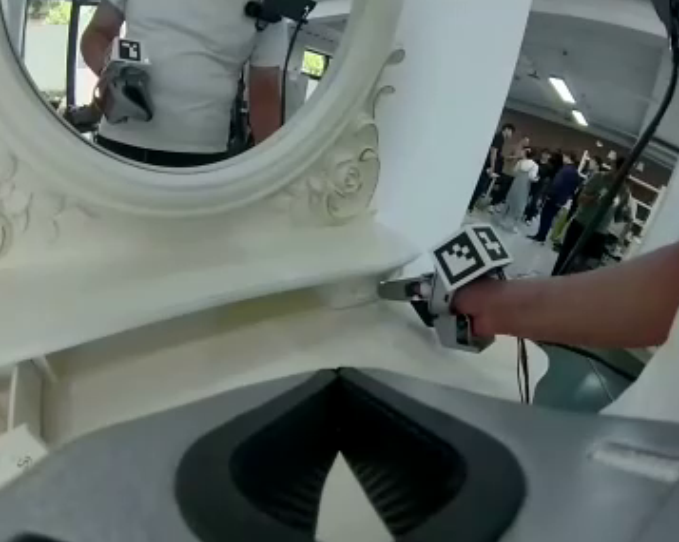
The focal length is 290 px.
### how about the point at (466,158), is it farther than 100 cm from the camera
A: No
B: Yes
A

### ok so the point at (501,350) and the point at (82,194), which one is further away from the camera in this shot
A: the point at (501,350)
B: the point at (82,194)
A

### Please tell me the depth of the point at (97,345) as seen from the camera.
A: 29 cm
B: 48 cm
A

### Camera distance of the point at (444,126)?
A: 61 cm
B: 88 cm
A

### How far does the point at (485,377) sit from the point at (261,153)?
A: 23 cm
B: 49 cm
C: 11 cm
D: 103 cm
B

